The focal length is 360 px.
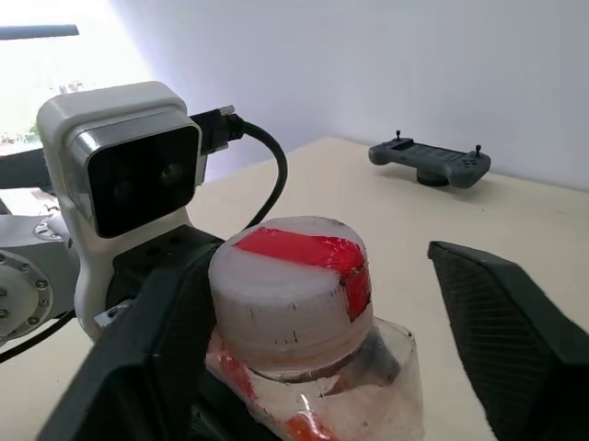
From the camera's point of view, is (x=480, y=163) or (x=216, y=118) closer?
(x=216, y=118)

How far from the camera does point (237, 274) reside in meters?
0.084

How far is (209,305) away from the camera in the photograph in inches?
3.57

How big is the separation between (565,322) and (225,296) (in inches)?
2.62

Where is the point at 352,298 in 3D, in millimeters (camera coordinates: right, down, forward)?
(14, 17, 81)

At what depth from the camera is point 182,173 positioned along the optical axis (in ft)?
0.433

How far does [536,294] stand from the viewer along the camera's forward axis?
0.069m

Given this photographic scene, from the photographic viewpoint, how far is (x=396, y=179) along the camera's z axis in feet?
2.094

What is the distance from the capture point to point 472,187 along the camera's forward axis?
58.3cm

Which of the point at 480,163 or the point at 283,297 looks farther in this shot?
the point at 480,163

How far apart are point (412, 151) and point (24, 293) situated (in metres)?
0.572

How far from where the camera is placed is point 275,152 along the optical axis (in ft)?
0.603

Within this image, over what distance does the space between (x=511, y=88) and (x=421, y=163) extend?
0.175 meters

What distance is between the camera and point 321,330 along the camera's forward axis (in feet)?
0.260

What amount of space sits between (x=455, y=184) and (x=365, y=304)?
51.3cm

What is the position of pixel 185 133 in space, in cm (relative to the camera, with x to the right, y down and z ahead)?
(-3.5, -2.9, 12.1)

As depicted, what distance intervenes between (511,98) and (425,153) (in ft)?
0.500

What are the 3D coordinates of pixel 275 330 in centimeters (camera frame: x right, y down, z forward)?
(-0.3, 2.4, 8.0)

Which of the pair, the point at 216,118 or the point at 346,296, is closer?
the point at 346,296

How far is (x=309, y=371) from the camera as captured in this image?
8.4cm

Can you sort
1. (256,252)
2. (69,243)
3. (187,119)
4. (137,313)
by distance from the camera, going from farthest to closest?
(69,243), (187,119), (256,252), (137,313)

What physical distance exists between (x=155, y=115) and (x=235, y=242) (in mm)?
54

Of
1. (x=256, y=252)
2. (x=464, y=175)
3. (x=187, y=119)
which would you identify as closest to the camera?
(x=256, y=252)
